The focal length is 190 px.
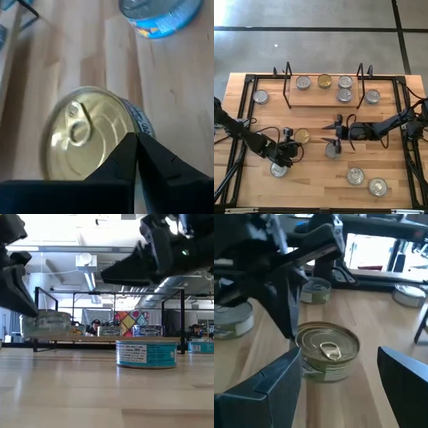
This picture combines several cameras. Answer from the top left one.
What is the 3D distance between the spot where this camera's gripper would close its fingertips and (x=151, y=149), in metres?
0.027

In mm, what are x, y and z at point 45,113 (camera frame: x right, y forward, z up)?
(-88, 284, -9)

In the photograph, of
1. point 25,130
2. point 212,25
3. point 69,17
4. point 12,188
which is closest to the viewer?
point 12,188

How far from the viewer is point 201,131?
0.500ft

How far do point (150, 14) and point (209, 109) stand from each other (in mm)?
107

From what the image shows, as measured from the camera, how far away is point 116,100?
122 mm

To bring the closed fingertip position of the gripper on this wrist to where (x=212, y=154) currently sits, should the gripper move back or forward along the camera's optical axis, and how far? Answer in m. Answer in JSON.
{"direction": "forward", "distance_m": 0.035}

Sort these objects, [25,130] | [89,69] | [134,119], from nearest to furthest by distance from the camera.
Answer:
[134,119] → [89,69] → [25,130]

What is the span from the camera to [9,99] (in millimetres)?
357

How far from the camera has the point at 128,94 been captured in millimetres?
208

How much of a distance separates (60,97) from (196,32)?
0.616 ft

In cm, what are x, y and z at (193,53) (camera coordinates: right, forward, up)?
(8.3, 17.8, 5.1)

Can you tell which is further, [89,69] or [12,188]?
[89,69]

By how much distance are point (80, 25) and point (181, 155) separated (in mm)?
247

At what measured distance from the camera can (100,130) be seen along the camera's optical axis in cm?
12.6

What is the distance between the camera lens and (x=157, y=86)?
0.190 meters

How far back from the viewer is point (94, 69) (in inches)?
9.93

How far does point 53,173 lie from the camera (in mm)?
141

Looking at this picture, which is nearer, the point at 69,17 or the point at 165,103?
the point at 165,103

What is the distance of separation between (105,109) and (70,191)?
9.4 centimetres

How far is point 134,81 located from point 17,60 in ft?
0.932

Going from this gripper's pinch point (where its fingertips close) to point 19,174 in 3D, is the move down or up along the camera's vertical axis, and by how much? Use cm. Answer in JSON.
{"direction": "down", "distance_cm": 7.3}

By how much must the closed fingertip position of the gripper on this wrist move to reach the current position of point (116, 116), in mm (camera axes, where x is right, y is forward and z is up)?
(-11, 13, 14)

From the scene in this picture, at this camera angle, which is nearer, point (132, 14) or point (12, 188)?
point (12, 188)

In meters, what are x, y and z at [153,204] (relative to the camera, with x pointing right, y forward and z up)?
(0.018, 0.073, -0.038)

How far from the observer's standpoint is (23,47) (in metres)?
0.394

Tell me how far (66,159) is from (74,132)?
0.062 ft
